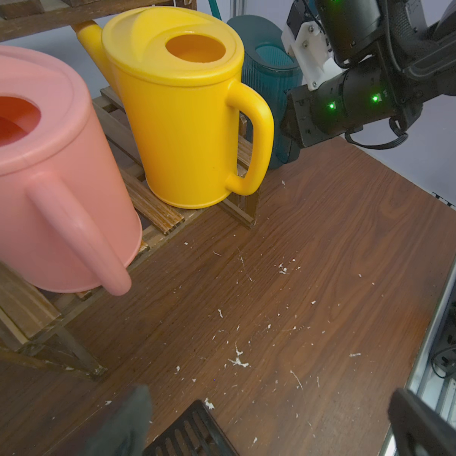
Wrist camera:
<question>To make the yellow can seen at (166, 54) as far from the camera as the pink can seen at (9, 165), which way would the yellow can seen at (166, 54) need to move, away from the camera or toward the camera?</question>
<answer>toward the camera</answer>
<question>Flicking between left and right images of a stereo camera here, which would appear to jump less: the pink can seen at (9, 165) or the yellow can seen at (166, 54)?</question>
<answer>the yellow can</answer>
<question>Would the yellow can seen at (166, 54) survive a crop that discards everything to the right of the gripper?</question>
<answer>yes</answer>
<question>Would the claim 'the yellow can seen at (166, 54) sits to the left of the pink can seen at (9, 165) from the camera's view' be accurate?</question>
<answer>no</answer>
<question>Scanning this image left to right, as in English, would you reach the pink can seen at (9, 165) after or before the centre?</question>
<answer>before</answer>
